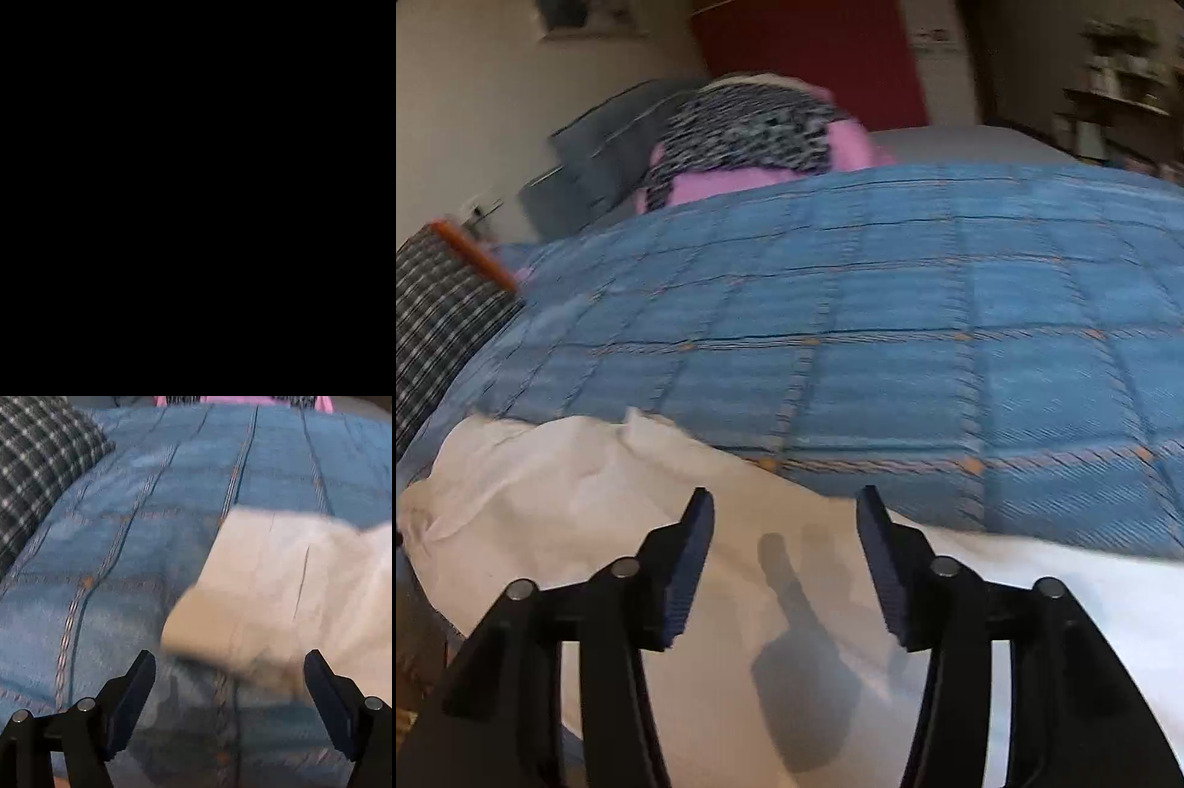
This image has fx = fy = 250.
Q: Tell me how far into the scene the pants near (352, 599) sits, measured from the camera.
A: about 17.7 cm
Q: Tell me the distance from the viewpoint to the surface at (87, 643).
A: about 17.9 cm
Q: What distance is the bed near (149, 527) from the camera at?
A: about 28.7 cm
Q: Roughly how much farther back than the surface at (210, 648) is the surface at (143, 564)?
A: about 9.5 cm
